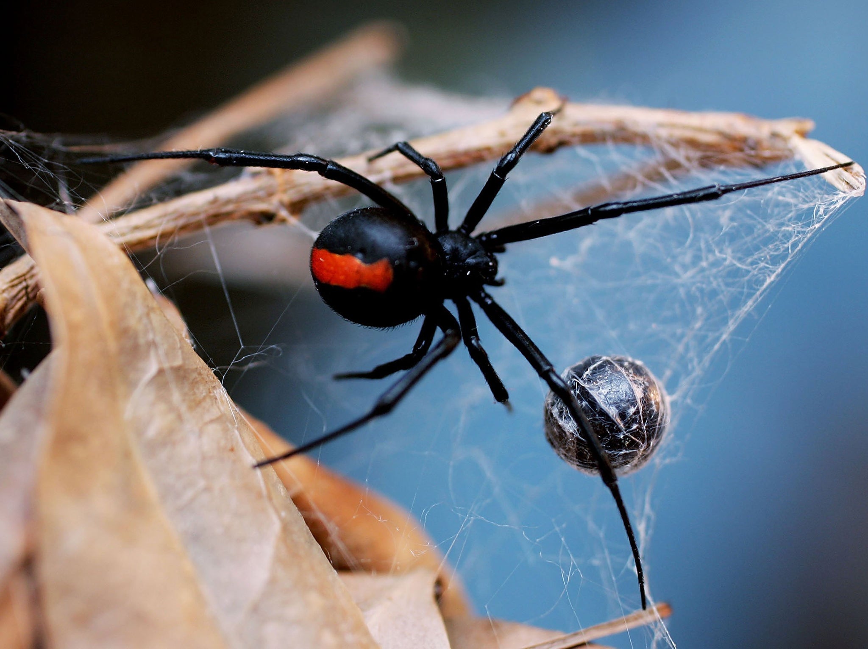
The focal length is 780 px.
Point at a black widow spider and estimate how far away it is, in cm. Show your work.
Position in the image: (436, 273)
Edge pixels: (92, 159), (847, 164)
Span in the image = sqrt((847 - 92)^2 + (164 - 159)^2) = 755 px
Real span ≈ 5.0 cm
Distance = focal length * real span / span in the image = 780 * 5.0 / 755 = 5.2 cm
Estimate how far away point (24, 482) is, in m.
0.030
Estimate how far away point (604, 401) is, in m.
0.047
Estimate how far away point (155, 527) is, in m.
0.032
